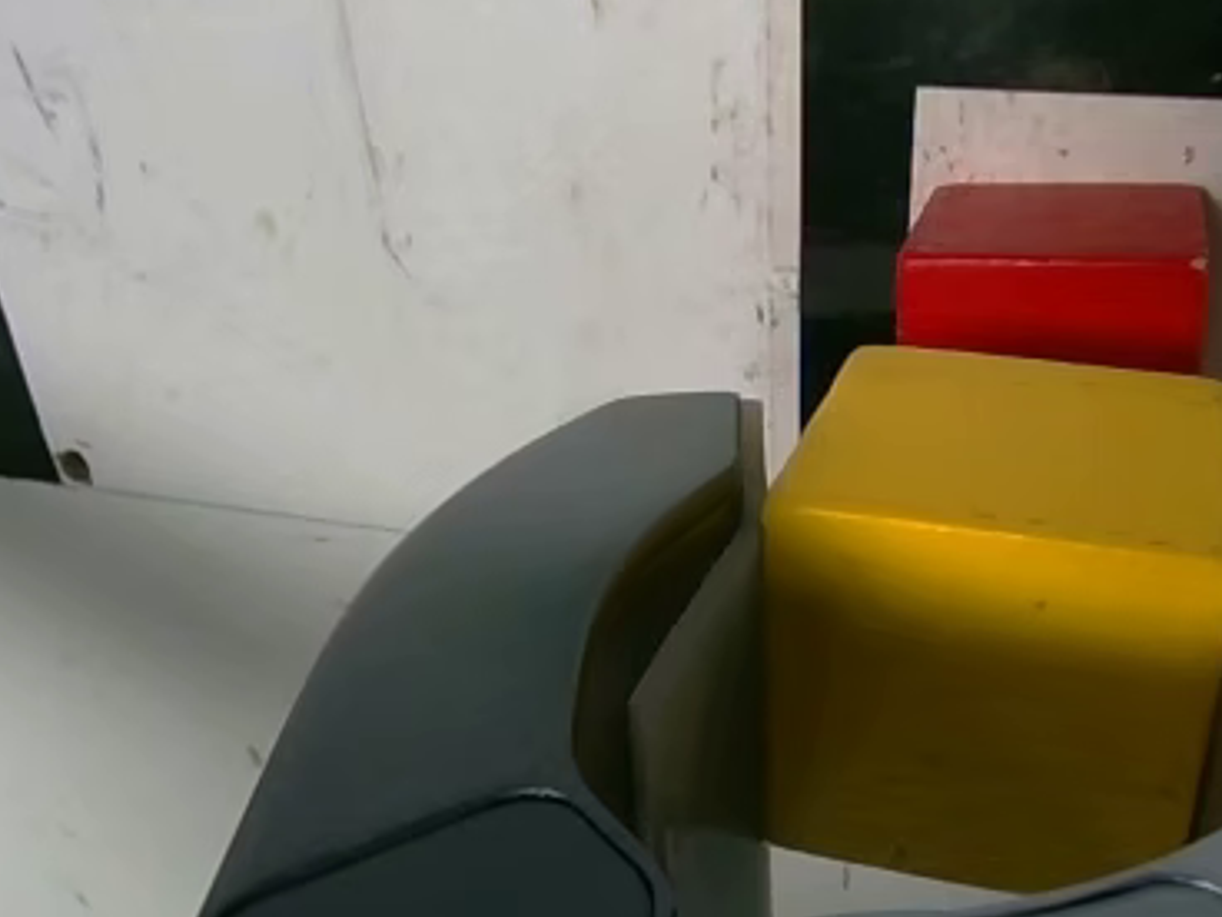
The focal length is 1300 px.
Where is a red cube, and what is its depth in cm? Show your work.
Position in the image: (1014, 270)
Endpoints: (897, 267), (1206, 280)
Apparent size = √((1206 − 897)² + (280 − 267)²) = 309 px
True size ≈ 3.8 cm
Distance from the camera = focal length × true size ÷ apparent size = 1300 × 3.8 ÷ 309 = 16.0 cm
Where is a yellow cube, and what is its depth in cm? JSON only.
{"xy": [1007, 556], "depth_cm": 10.6}
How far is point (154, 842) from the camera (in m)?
0.351
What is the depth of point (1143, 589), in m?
0.104
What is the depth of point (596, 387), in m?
0.243
